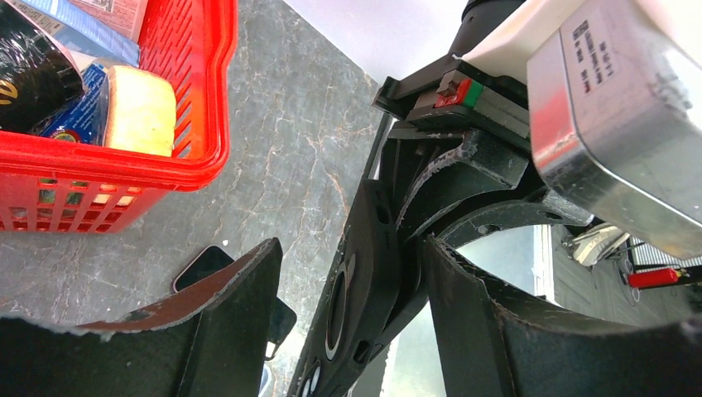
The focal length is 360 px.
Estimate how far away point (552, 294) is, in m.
0.883
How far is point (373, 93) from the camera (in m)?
0.736
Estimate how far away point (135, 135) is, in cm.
24.2
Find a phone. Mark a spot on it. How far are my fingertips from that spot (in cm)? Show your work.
Where the fingertips would meet: pixel (352, 244), depth: about 14.9 cm
Phone: pixel (213, 260), depth: about 42.3 cm
Ahead = object depth - fingertip depth = 42.3 - 14.9 = 27.4 cm
Right of the fingertips: about -16.8 cm
Down from the fingertips: about 5.4 cm
Distance = sqrt(ahead^2 + right^2 + down^2) = sqrt(27.4^2 + (-16.8)^2 + 5.4^2) = 32.6 cm
